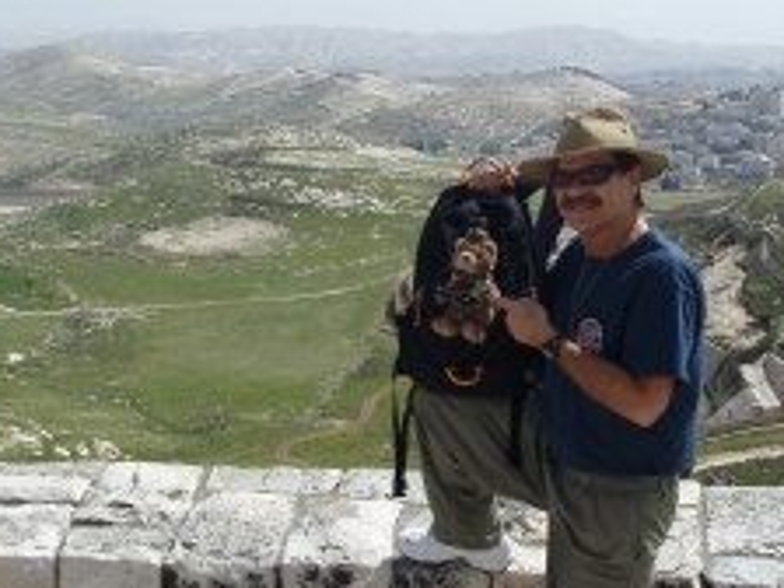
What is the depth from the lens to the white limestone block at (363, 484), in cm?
634.6
